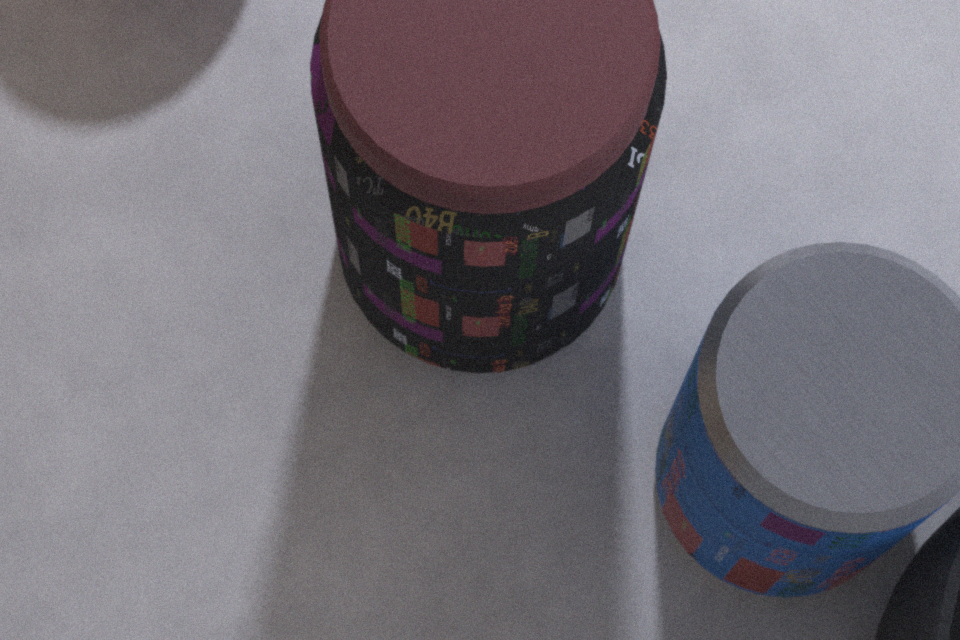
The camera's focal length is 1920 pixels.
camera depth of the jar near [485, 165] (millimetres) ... 443
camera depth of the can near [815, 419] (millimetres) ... 466
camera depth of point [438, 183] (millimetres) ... 442
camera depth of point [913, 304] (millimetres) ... 475
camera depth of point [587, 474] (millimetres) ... 574
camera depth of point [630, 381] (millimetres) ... 582
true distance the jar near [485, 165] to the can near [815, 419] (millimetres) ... 102
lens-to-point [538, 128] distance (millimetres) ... 446
